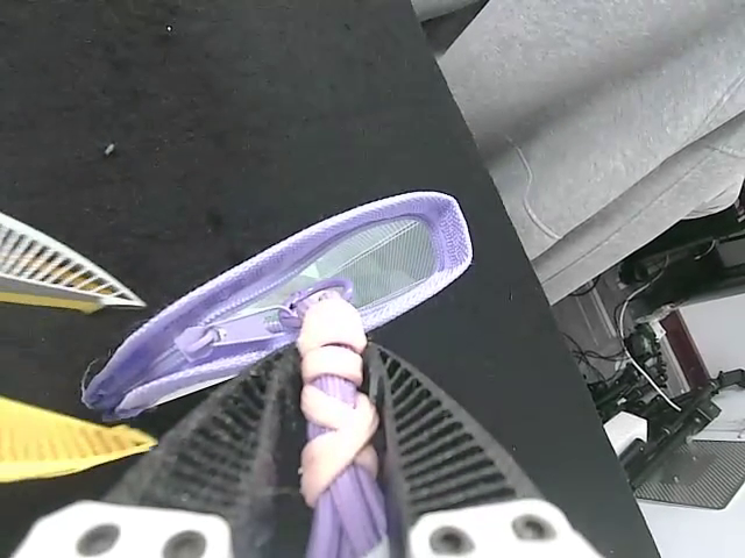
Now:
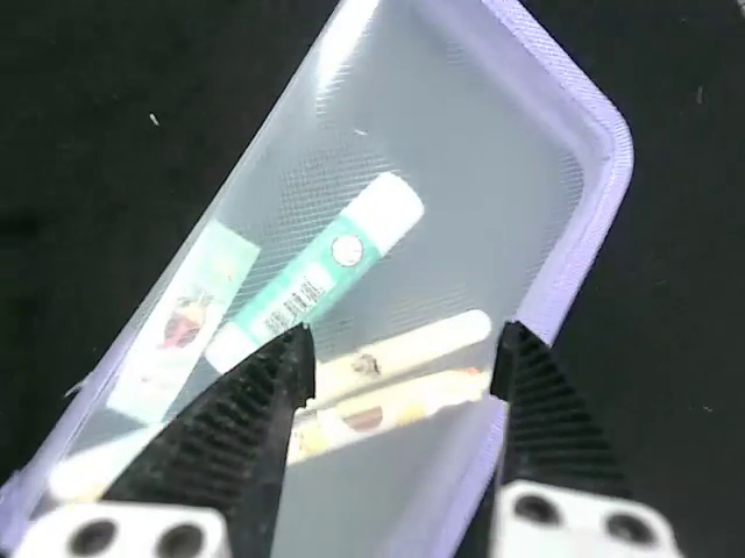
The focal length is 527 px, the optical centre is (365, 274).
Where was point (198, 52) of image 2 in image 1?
[287, 197]
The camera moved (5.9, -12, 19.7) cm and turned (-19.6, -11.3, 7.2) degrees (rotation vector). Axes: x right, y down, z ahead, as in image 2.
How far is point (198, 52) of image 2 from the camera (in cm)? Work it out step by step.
Same point in image 1: (287, 197)
Lens distortion: small
Without the rotation = (287, 197) rotated by (19.6, 11.3, -7.2) degrees = (367, 2)
Parallax in x = 367 - 198 = 169 px
Pixels from centre = 367 - 365 = 2 px
Depth = (focal length * move right - pixels from centre * move ahead) / parallax = (527 * 5.9 - 2 * 19.7) / 169 = (3109.3 - 39.4) / 169 = 3069.9 / 169 = 18.2 cm
